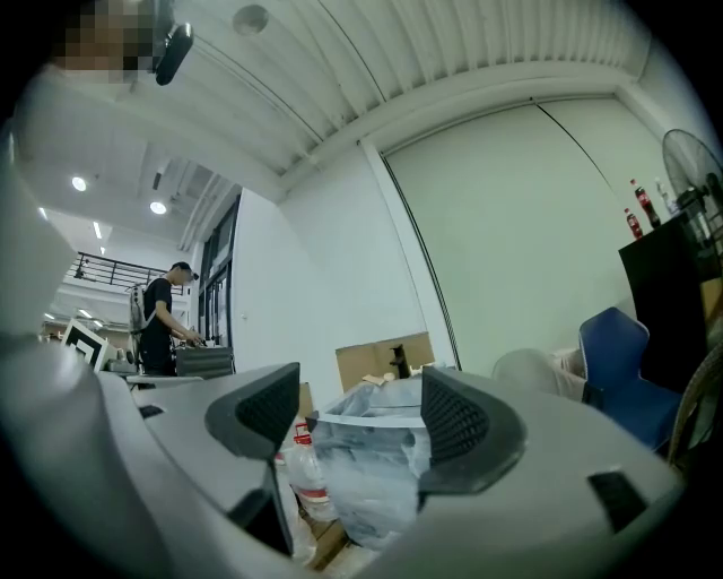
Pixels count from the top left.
What distance separates the spot at pixel (223,219) from the camera, in meters?
=> 3.73
How far does the camera sit from the spot at pixel (313,150), in meters?
=> 1.48
What depth does the camera see the spot at pixel (212,277) at, in meters?
=> 3.25
I'm trying to tell which is farther from the camera, the spot at pixel (398,404) or the spot at pixel (270,137).
=> spot at pixel (270,137)
The spot at pixel (268,264) — depth, in meters?
=> 1.71
Please estimate how far the spot at pixel (398,404) lies from the spot at pixel (313,150). (Unit: meters)
=> 2.22
Compute the depth of the spot at pixel (356,204) in camera coordinates. (Unit: meters)
=> 1.25
